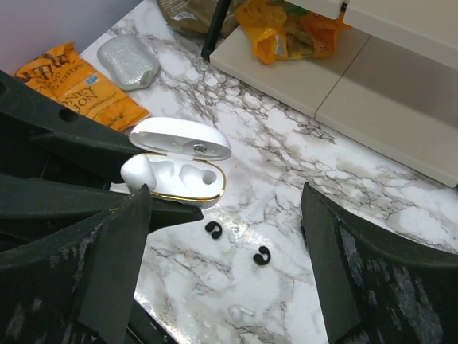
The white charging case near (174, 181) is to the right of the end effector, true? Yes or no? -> No.
